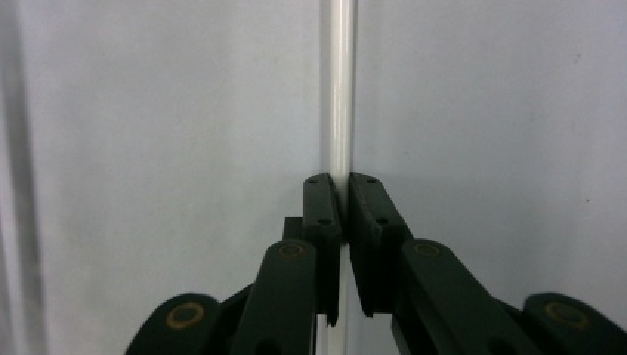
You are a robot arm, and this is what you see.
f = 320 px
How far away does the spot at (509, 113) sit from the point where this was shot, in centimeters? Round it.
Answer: That's 11 centimeters.
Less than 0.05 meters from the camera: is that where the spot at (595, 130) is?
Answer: no
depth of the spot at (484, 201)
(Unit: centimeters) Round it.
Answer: 11 centimeters or so.
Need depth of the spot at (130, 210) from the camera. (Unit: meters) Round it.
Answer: About 0.11 meters from the camera.
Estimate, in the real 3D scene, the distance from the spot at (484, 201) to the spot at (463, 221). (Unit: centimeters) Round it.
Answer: They're about 1 centimeter apart.
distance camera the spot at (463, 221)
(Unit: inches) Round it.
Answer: Close to 4 inches.
